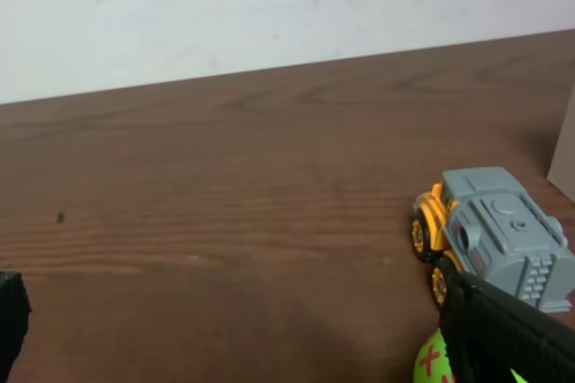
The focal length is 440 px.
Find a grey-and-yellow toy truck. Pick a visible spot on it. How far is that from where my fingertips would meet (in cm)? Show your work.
Where the fingertips would meet: pixel (222, 296), depth ≈ 9.5 cm
Grey-and-yellow toy truck: pixel (485, 233), depth ≈ 22.6 cm
Forward = object depth - fingertip depth = 22.6 - 9.5 = 13.1 cm
Right of the fingertips ≈ 13.5 cm
Down from the fingertips ≈ 1.5 cm
Straight-line distance = √(forward² + right² + down²) = √(13.1² + 13.5² + 1.5²) = 18.9 cm
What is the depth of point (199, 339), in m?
0.271
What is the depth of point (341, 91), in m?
0.521
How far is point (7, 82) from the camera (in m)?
0.617
